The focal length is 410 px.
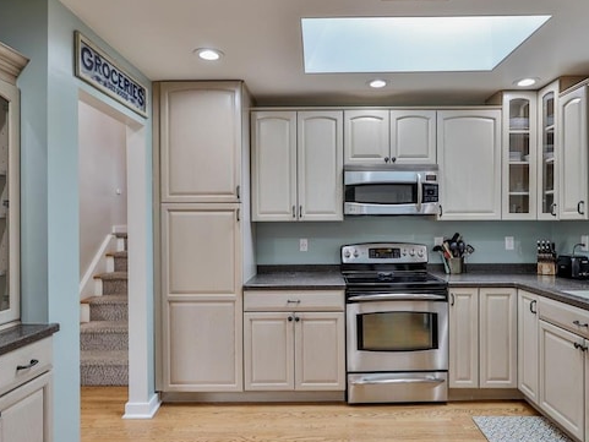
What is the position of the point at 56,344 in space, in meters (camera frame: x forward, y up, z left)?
(1.91, -0.56, 1.07)

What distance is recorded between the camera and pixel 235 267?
302cm

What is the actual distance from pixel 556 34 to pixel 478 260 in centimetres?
192

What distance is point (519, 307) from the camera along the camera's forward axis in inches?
112

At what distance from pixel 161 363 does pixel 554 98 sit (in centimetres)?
350

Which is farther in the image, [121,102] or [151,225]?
[151,225]

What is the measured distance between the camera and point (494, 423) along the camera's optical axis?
2.63 metres

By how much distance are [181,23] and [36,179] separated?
104 centimetres

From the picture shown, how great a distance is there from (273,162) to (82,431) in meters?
2.28

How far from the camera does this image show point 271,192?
10.9ft

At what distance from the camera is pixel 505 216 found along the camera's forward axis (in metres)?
3.26

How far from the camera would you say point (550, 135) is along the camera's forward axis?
306cm

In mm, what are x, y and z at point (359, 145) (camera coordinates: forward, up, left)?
(3317, 615, -531)

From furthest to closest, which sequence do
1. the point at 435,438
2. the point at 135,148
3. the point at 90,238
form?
the point at 90,238, the point at 135,148, the point at 435,438

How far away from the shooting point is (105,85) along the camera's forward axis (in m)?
2.36

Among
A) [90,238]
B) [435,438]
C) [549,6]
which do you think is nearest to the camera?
[549,6]

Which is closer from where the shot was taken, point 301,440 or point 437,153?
point 301,440

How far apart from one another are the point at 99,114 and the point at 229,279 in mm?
2823

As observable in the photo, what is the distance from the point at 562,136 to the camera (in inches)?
114

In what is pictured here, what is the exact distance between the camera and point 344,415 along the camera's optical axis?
9.24 feet

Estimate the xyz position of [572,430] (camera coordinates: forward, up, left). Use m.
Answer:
(2.22, -1.19, -1.57)

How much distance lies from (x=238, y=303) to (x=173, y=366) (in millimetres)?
665

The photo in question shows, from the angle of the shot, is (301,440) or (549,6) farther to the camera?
(301,440)
